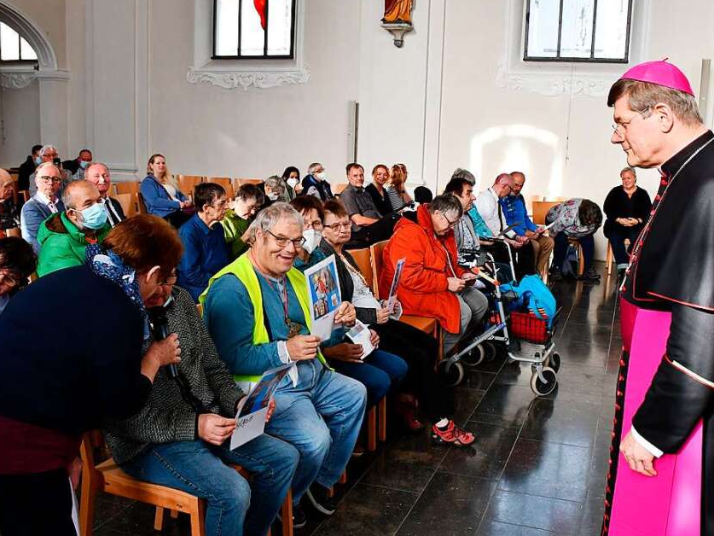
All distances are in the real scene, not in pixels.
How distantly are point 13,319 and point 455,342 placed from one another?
396 cm

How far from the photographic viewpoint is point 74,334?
215 centimetres

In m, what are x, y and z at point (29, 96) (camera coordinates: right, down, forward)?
(-5.97, -3.13, 15.28)

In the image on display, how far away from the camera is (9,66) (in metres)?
15.5

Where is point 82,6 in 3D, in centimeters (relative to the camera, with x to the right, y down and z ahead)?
(-454, -432, 1387)

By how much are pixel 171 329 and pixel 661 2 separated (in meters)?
10.2

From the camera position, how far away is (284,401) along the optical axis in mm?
3532

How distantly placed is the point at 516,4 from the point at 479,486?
30.0ft

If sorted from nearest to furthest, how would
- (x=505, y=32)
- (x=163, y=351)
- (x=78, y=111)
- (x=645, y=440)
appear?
1. (x=645, y=440)
2. (x=163, y=351)
3. (x=505, y=32)
4. (x=78, y=111)

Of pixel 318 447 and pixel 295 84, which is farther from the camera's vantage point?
pixel 295 84

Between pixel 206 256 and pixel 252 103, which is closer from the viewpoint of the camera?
pixel 206 256

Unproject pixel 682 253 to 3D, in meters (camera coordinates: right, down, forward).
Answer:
(0.78, -0.03, 2.04)

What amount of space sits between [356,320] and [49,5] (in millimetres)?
11359

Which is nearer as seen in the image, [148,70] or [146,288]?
[146,288]

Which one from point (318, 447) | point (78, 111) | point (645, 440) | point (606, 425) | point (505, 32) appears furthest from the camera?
point (78, 111)

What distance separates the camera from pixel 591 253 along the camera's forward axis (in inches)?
427

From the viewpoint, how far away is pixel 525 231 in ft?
31.2

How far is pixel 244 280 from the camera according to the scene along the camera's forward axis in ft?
11.3

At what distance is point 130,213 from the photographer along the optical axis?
31.6 feet

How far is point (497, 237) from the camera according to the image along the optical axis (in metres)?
8.44

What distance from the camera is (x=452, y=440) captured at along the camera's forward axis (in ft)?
15.3

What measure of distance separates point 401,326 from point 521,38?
7963 mm

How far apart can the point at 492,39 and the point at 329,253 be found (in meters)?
8.32
